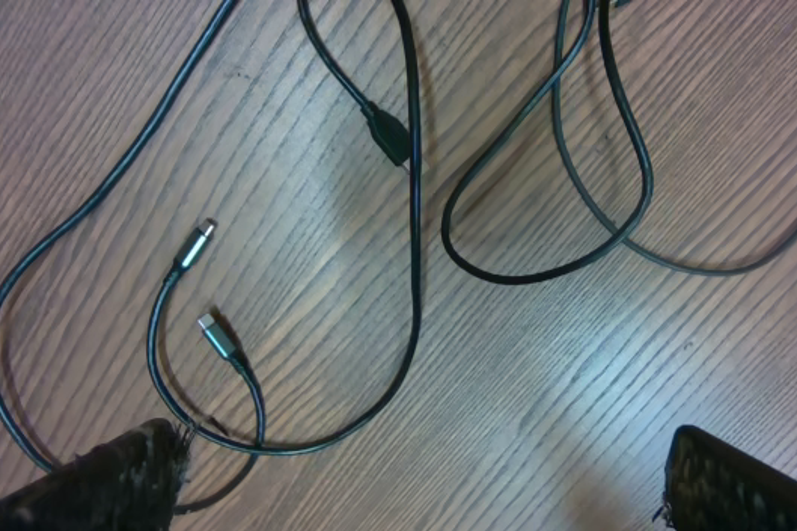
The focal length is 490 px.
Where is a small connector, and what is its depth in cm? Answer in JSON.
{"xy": [198, 240], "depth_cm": 27.3}
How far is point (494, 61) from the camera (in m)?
0.263
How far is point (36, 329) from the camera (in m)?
0.288
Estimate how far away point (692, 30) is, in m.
0.264
